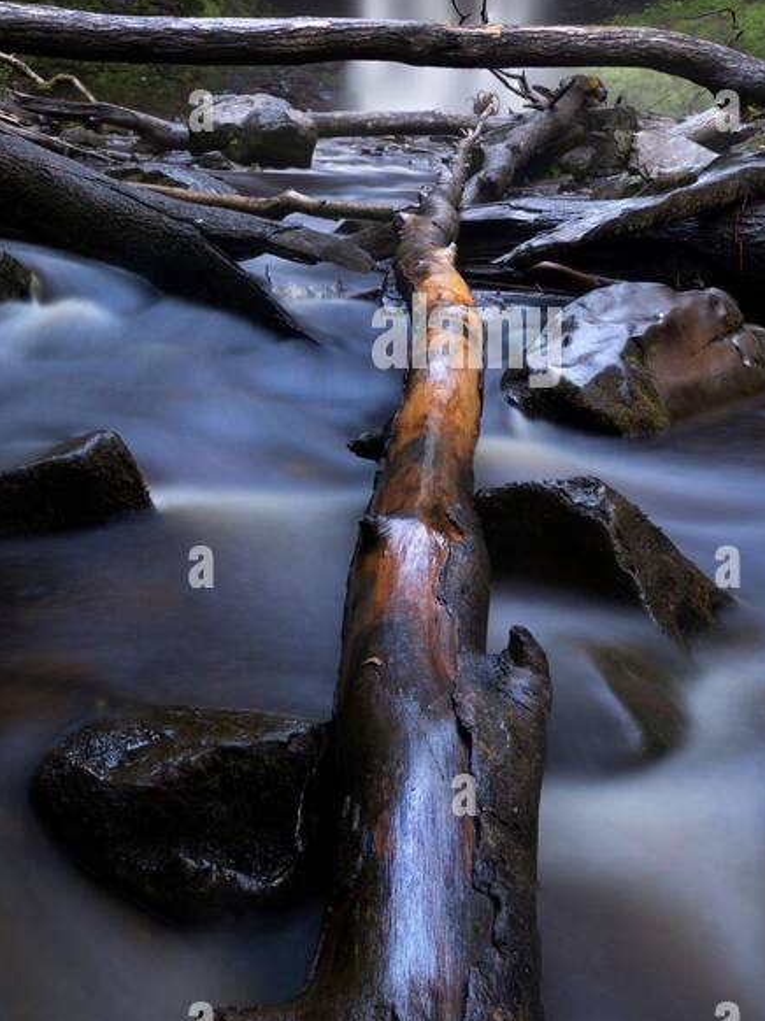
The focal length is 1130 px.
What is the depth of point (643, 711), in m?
2.932
